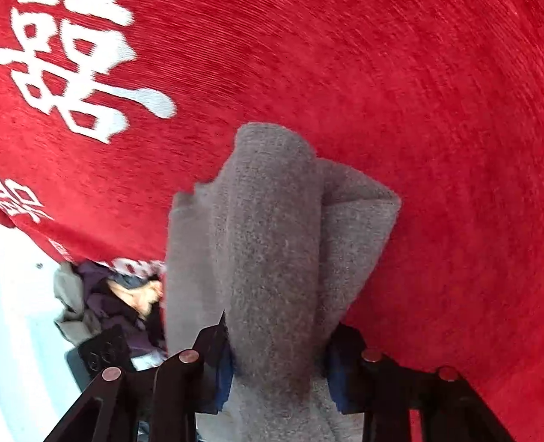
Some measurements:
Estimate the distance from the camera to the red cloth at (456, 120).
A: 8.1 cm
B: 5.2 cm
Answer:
A
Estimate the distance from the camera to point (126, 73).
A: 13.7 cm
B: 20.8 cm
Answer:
A
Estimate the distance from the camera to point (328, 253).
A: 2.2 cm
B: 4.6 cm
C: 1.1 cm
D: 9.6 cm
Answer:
D
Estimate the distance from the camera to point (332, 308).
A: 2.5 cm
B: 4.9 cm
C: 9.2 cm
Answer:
C
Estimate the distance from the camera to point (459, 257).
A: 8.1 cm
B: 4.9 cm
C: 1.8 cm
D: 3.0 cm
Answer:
A
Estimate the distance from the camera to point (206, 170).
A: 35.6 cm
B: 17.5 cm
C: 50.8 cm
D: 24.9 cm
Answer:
D
